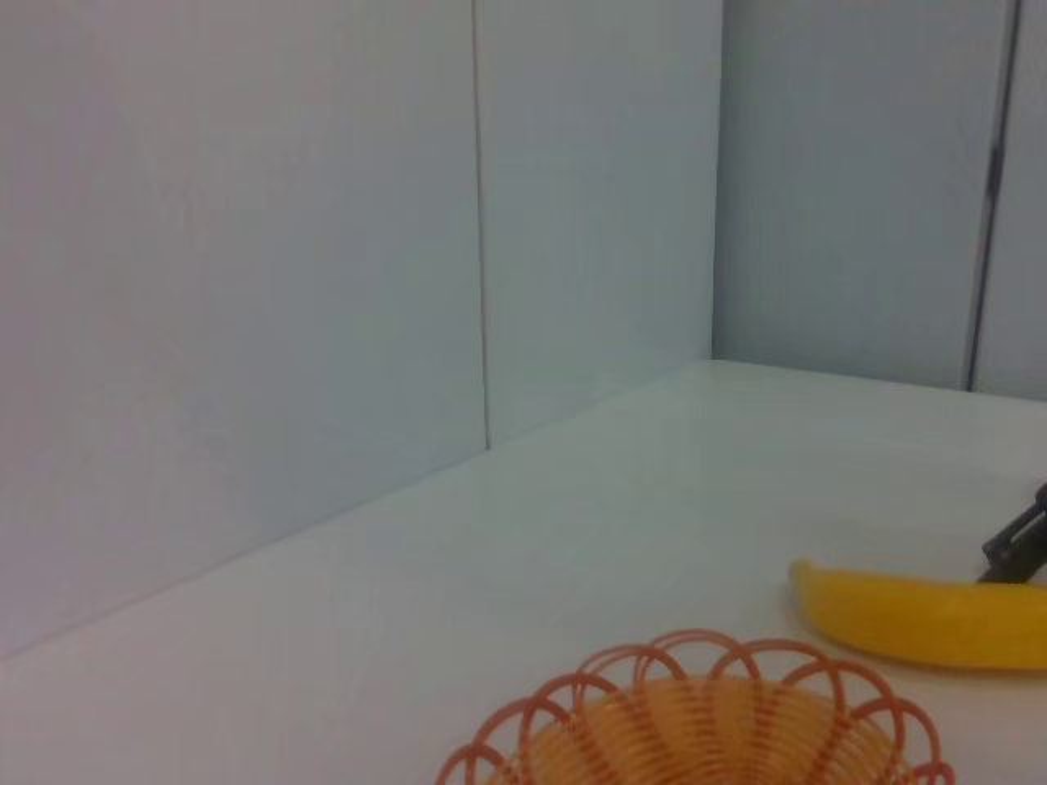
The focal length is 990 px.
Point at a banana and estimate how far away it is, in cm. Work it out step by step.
Location: (916, 619)
Endpoints: (914, 664), (922, 579)
Apparent span = sqrt((922 - 914)**2 + (664 - 579)**2) = 85 px
Actual span ~ 4.1 cm
Depth = focal length * actual span / apparent span = 990 * 4.1 / 85 = 47.8 cm
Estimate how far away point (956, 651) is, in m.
0.47
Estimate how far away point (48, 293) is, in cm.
49.1
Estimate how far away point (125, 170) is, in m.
0.51
